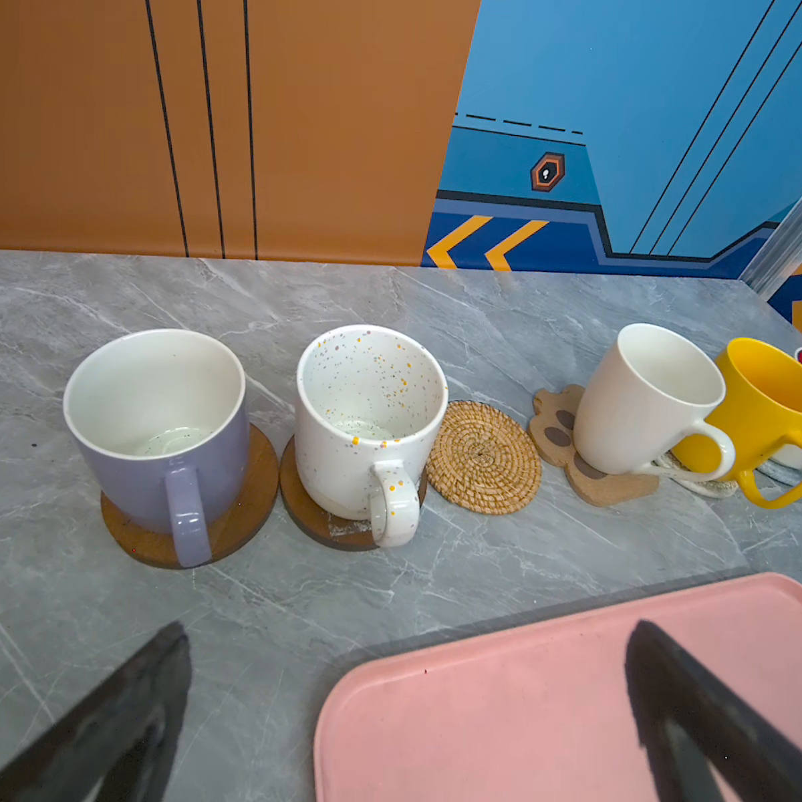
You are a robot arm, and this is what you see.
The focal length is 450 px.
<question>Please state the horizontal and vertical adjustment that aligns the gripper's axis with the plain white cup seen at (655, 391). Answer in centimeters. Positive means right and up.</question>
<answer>+17.3, -5.0</answer>
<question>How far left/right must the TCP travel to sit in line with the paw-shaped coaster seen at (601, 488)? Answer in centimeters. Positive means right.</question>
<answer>+16.6</answer>
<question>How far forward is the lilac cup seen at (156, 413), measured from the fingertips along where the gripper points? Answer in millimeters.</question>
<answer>197</answer>
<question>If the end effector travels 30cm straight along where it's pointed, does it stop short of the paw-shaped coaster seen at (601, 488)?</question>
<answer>no</answer>
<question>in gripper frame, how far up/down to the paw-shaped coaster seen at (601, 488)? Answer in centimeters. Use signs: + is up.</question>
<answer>-15.0</answer>
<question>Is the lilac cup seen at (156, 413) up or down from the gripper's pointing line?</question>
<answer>down</answer>
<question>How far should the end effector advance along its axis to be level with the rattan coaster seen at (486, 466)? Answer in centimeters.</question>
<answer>24.5</answer>
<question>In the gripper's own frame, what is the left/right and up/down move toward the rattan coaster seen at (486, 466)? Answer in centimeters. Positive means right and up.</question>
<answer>+6.7, -12.9</answer>
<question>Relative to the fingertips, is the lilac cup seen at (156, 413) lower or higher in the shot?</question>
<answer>higher</answer>
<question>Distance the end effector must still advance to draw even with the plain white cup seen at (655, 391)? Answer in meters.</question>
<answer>0.214</answer>
